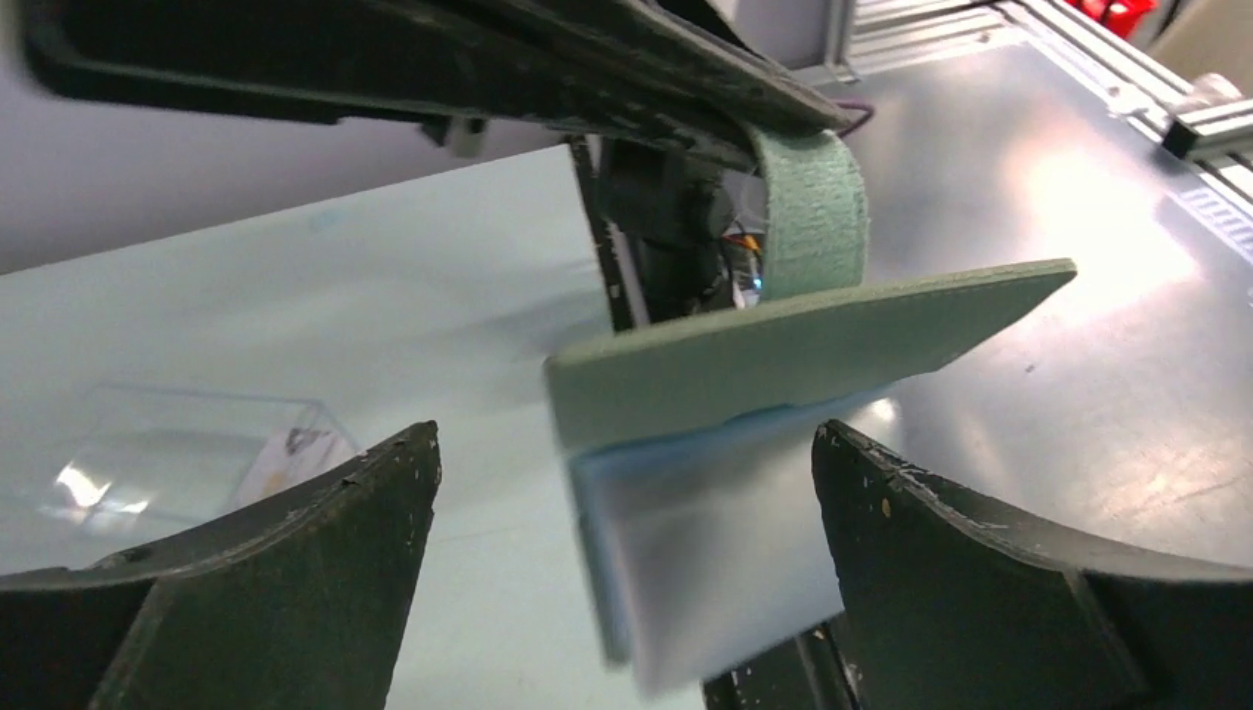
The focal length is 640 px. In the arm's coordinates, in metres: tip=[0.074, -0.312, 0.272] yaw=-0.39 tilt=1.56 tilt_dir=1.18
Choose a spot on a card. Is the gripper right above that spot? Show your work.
Card: at (724, 577)
Where the gripper would land: (624, 437)
Gap right in the image ≈ 0.020 m
Gap up in the image ≈ -0.014 m
Image right, in the arm's axes = (cos(yaw), sin(yaw)) = (cos(-0.39), sin(-0.39)) = (0.925, -0.380)
Image up, in the arm's axes = (-sin(yaw), cos(yaw)) = (0.380, 0.925)
Move = gap right * image right + gap up * image up = 0.020 * (0.925, -0.380) + (-0.014) * (0.380, 0.925) = (0.013, -0.021) m
Goal = tip + move = (0.074, -0.312) + (0.013, -0.021) = (0.087, -0.333) m
Distance to move = sqrt(0.013^2 + (-0.021)^2) = 0.025 m
Lined up (within 0.02 m)? 0.025 >= 0.02, so no
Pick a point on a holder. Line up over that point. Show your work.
Holder: at (798, 348)
Where the gripper would land: (624, 437)
Gap right in the image ≈ 0.039 m
Gap up in the image ≈ 0.004 m
Image right, in the arm's axes = (cos(yaw), sin(yaw)) = (cos(-0.39), sin(-0.39)) = (0.925, -0.380)
Image up, in the arm's axes = (-sin(yaw), cos(yaw)) = (0.380, 0.925)
Move = gap right * image right + gap up * image up = 0.039 * (0.925, -0.380) + 0.004 * (0.380, 0.925) = (0.038, -0.011) m
Goal = tip + move = (0.074, -0.312) + (0.038, -0.011) = (0.112, -0.323) m
Distance to move = sqrt(0.038^2 + (-0.011)^2) = 0.040 m
Lined up before moving (within 0.02 m)? 0.040 >= 0.02, so no
